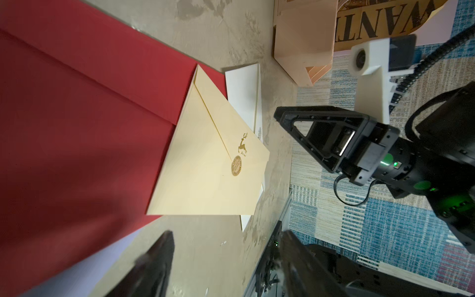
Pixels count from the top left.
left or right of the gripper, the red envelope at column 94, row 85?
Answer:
Left
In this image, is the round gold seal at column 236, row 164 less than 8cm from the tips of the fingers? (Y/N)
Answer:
N
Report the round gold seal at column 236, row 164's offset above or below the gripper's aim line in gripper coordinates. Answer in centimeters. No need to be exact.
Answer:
3cm down
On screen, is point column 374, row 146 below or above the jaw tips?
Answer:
Above
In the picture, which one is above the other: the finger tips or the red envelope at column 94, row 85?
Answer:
The red envelope at column 94, row 85
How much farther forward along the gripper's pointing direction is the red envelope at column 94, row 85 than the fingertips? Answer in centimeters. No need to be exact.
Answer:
2cm
